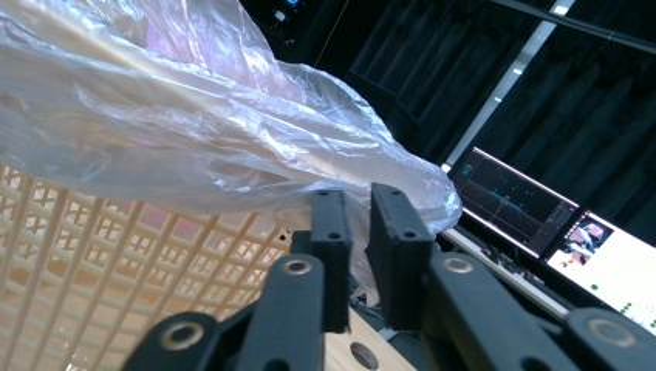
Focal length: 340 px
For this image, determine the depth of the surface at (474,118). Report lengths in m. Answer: Roughly 2.10 m from the viewpoint.
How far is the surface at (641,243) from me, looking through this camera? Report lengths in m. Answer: That's 1.60 m.
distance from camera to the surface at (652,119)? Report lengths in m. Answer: Maybe 1.72 m.
